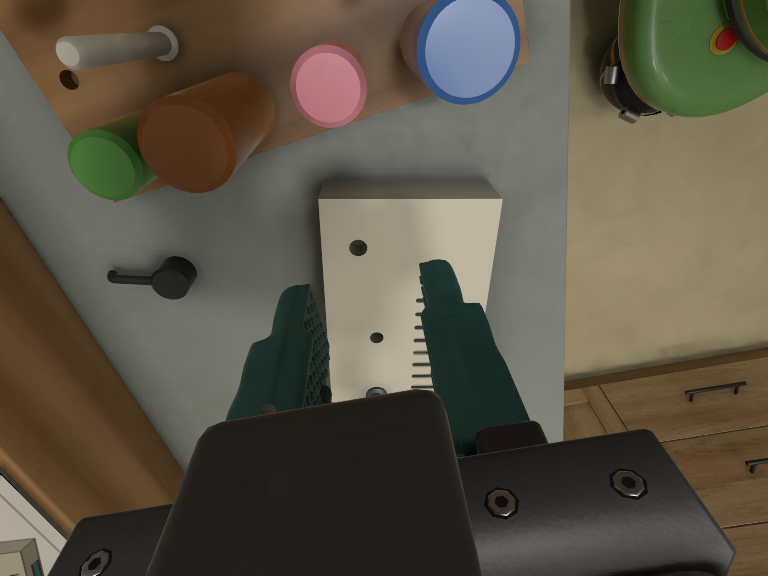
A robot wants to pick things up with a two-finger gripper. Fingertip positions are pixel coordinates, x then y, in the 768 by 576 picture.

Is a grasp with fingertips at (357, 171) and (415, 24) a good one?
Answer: No

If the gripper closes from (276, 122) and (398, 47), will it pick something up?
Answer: No

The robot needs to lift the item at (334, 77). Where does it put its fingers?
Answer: [[272, 17], [398, 119]]

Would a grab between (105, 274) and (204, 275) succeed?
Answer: Yes

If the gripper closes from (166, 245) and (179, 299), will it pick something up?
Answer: Yes

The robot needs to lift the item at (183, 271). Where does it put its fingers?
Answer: [[155, 231], [174, 310]]

